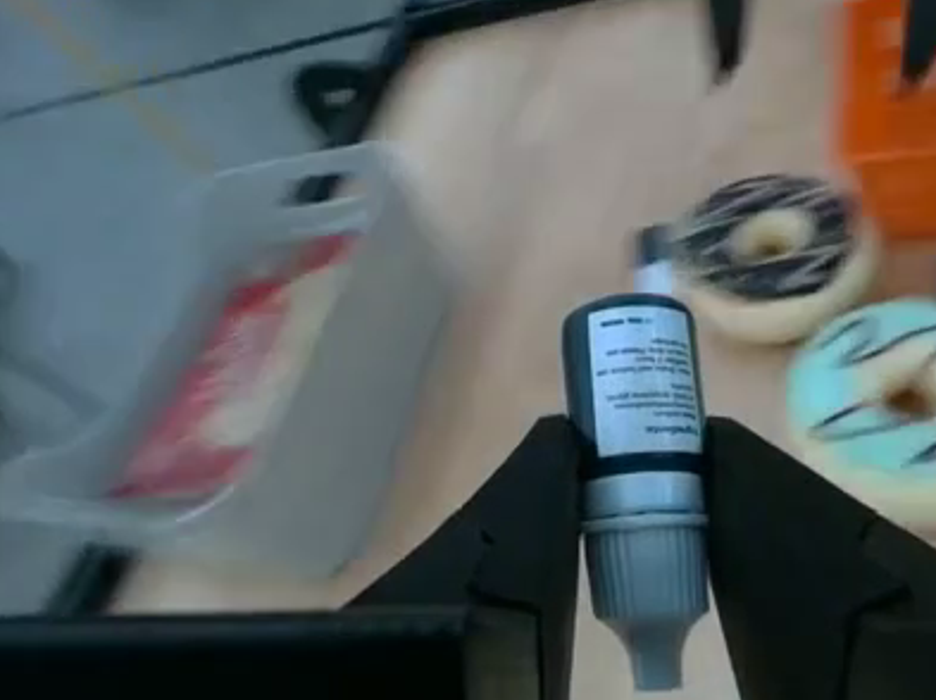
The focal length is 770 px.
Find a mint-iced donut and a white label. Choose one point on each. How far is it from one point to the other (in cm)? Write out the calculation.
Mint-iced donut: at (930, 460), depth ≈ 23.8 cm
White label: at (639, 334), depth ≈ 10.6 cm
Gap across the image ≈ 11.2 cm
Depth gap = 23.8 - 10.6 = 13.2 cm
Distance = √(gap across the image² + depth gap²) = √(11.2² + 13.2²) = 17.3 cm
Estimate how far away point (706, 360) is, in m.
0.327
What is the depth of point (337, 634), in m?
0.036
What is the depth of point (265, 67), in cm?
284.7
